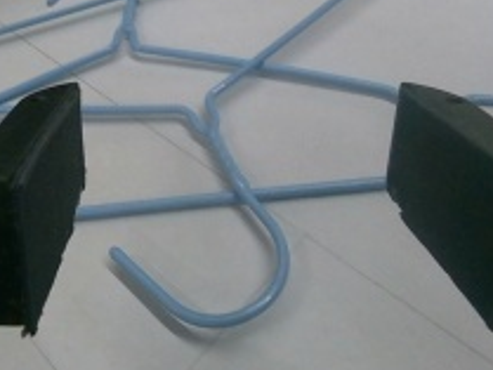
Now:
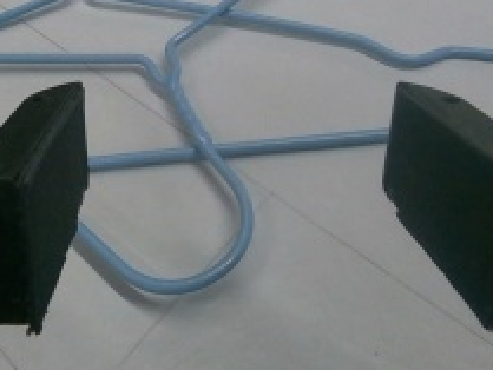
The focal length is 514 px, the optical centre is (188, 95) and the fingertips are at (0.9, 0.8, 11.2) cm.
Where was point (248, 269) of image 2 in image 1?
[286, 307]
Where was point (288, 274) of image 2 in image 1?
[323, 311]
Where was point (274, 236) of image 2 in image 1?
[310, 276]
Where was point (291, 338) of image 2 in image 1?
out of view
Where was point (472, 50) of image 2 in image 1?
out of view
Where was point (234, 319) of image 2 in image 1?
[273, 353]
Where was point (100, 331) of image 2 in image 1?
[150, 362]
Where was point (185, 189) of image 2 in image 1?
[226, 231]
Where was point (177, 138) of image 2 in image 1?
[217, 183]
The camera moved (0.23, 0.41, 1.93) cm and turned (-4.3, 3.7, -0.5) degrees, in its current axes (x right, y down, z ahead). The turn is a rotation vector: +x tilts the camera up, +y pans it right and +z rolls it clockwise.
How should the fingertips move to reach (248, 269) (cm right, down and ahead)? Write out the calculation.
Match in image 1: (286, 307)
Lens distortion: small
Without the rotation = (286, 307) rotated by (4.3, -3.7, 0.5) degrees = (248, 262)
Shift in y = 262 - 269 = -7 px, too small to triangulate
Depth ≈ 16.0 cm
Right of the camera = (x - centre x) × depth / focal length = (248 - 188) × 16.0 / 514 = 1.9 cm
Down from the camera = (y - centre y) × depth / focal length = (269 - 95) × 16.0 / 514 = 5.4 cm
From the fingertips = (right, down, depth) - fingertips = (1.9, 5.4, 16.0) - (0.9, 0.8, 11.2) = (1.0, 4.6, 4.8) cm
Would the fingertips close on that exact spot? no
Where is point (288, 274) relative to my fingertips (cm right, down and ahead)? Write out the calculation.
Match in image 1: (323, 311)
Lens distortion: small
Without the rotation = (323, 311) rotated by (4.3, -3.7, 0.5) degrees = (283, 265)
Shift in y = 265 - 274 = -9 px, too small to triangulate
Depth ≈ 15.8 cm
Right of the camera = (x - centre x) × depth / focal length = (288 - 188) × 15.8 / 514 = 3.1 cm
Down from the camera = (y - centre y) × depth / focal length = (274 - 95) × 15.8 / 514 = 5.5 cm
From the fingertips = (right, down, depth) - fingertips = (3.1, 5.5, 15.8) - (0.9, 0.8, 11.2) = (2.2, 4.7, 4.6) cm
Would the fingertips close on that exact spot? no
